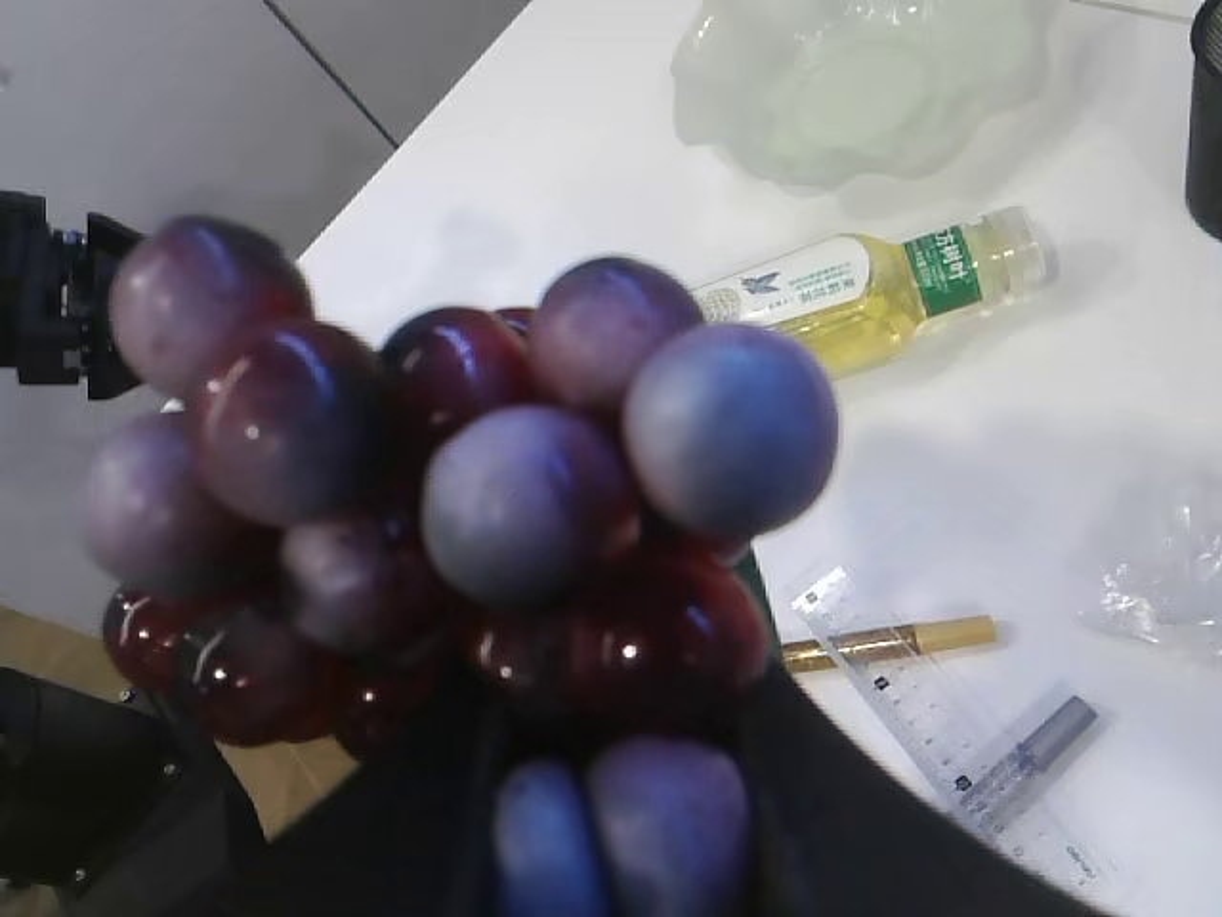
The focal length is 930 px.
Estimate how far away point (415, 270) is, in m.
0.735
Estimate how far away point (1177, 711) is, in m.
0.376
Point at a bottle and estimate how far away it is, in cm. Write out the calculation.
Location: (854, 297)
Opposite edges: (856, 234), (900, 353)
Span in the image = √((900 - 856)² + (353 - 234)²) = 127 px
Actual span ≈ 6.7 cm
Depth = focal length · actual span / span in the image = 930 · 6.7 / 127 = 49.1 cm
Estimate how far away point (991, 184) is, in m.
0.535
